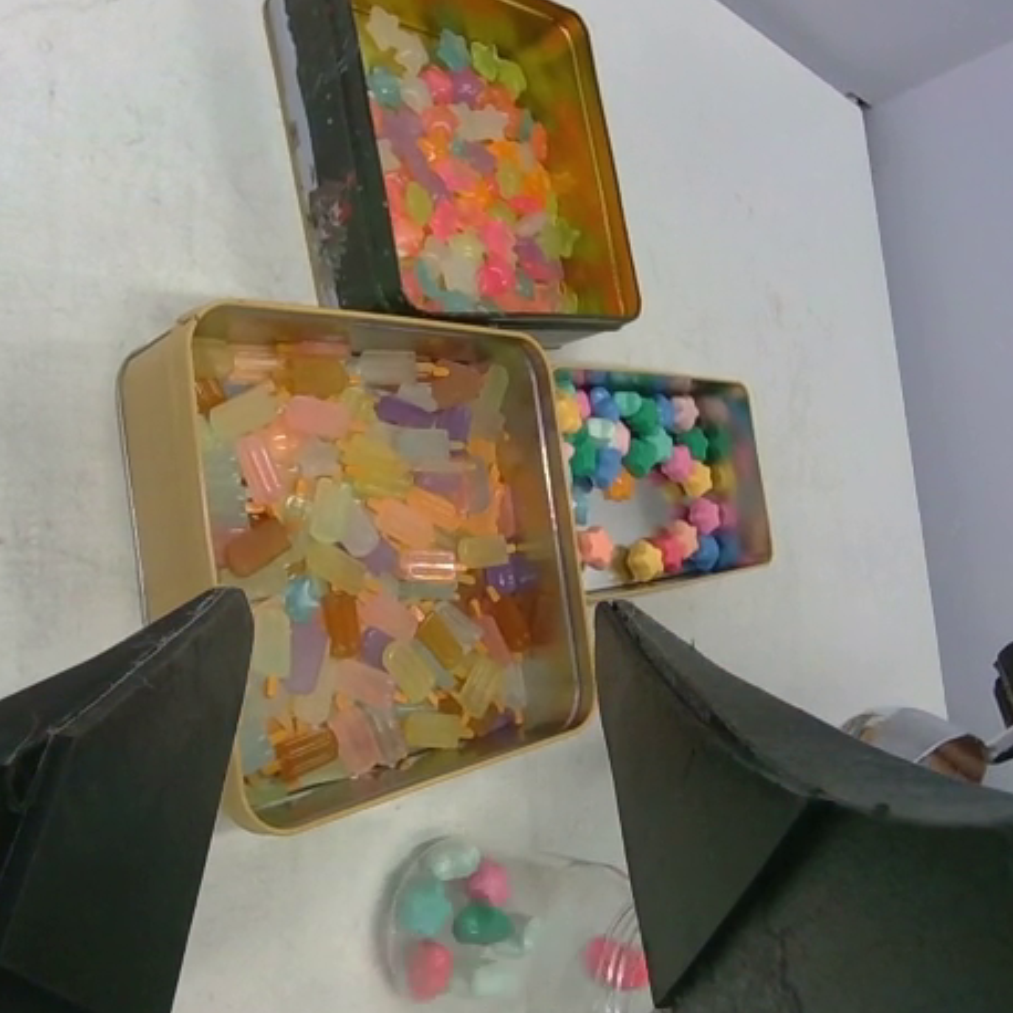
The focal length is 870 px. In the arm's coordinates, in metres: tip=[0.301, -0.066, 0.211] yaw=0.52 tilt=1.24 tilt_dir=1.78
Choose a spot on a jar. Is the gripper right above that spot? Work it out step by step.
Jar: pixel (509, 941)
Spot straight below the gripper: (52, 664)
Gap right in the picture: about 0.195 m
Gap up in the picture: about -0.110 m
Picture right, in the arm's axes = (cos(yaw), sin(yaw)) = (cos(0.52), sin(0.52)) = (0.868, 0.497)
Picture up, in the arm's axes = (-sin(yaw), cos(yaw)) = (-0.497, 0.868)
Move = gap right * picture right + gap up * picture up = 0.195 * (0.868, 0.497) + (-0.110) * (-0.497, 0.868) = (0.224, 0.001) m
Target = tip + move = (0.301, -0.066) + (0.224, 0.001) = (0.525, -0.065) m
Length of the move = sqrt(0.224^2 + 0.001^2) = 0.224 m
Lined up (within 0.02 m)? 0.224 >= 0.02, so no
